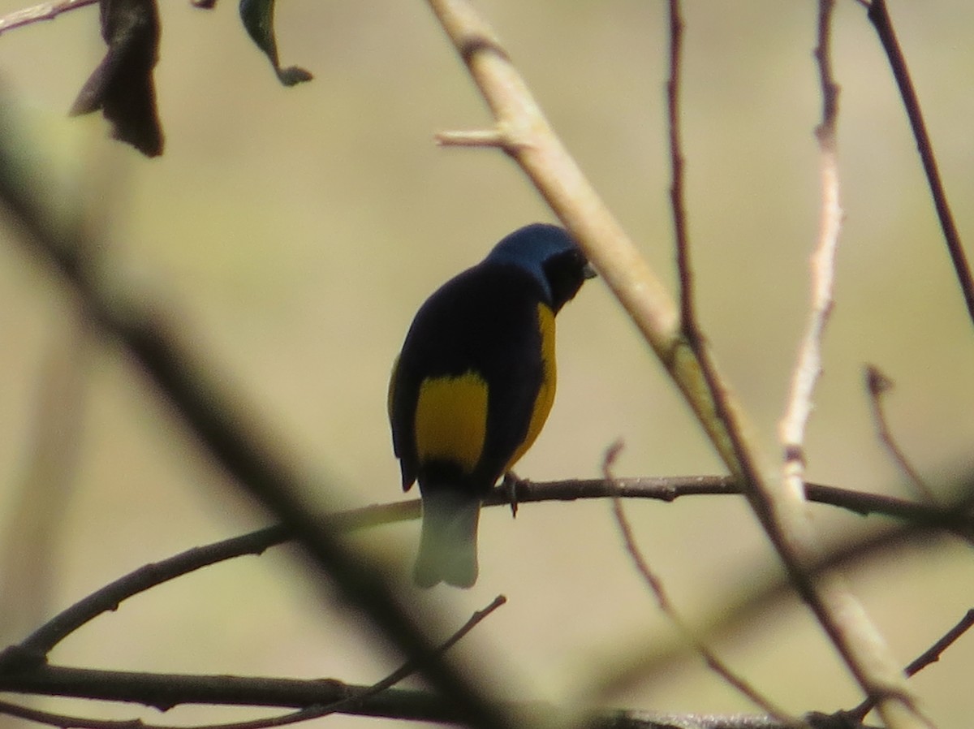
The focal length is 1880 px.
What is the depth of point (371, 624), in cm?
25.5
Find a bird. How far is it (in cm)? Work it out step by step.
Location: (478, 387)
Edge pixels: (417, 583), (534, 223)
Size in the image = √((534 − 417)² + (583 − 223)²) = 379 px
Real size ≈ 11.6 cm
Distance from the camera = focal length × real size / size in the image = 1880 × 11.6 / 379 = 57.5 cm
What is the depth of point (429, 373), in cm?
57.7
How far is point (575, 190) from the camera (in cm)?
37.9
